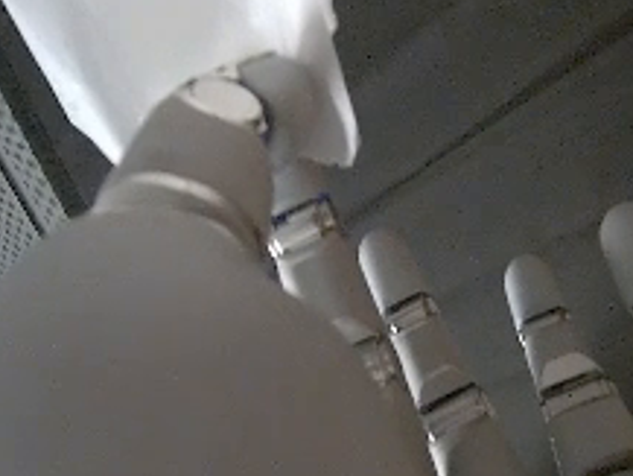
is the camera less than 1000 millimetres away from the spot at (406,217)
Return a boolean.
True
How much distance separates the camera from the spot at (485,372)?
Around 56.3 centimetres.
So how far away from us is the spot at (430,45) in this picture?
53.4 centimetres or so.
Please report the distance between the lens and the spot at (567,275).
Around 51.1 centimetres.
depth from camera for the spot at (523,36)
It's about 49.6 centimetres away.
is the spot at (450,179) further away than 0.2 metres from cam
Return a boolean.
True
